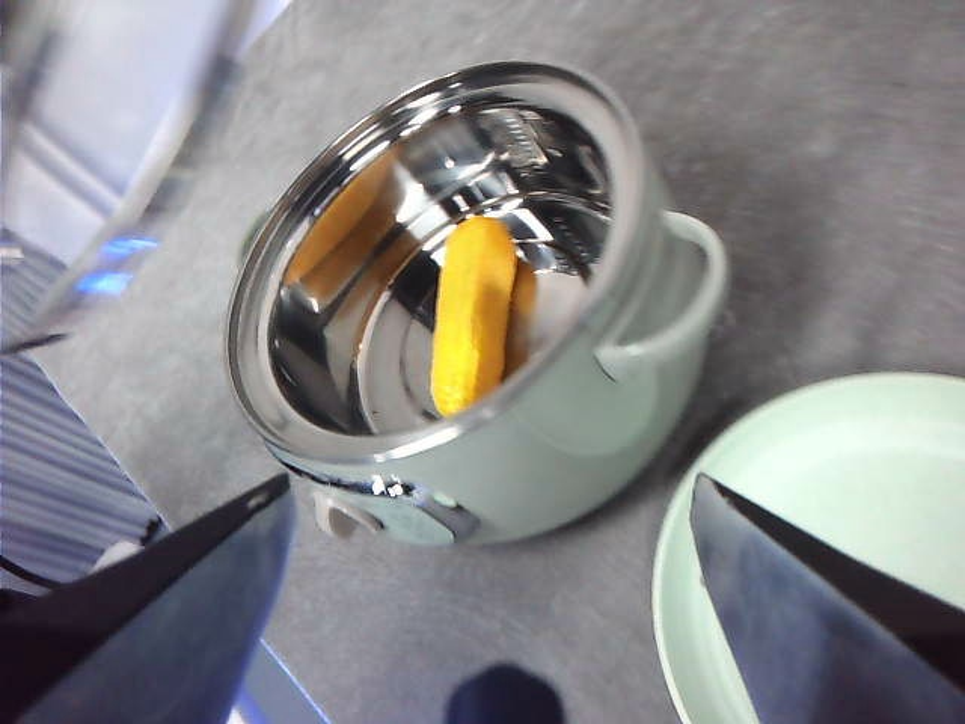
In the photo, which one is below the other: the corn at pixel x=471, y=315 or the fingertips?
The fingertips
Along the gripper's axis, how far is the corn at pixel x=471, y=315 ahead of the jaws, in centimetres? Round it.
24 cm
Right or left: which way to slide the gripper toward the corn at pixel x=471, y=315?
Left
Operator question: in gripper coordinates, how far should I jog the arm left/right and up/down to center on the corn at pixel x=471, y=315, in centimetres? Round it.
Left: 1 cm; down: 4 cm
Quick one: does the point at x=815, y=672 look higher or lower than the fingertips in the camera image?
Lower
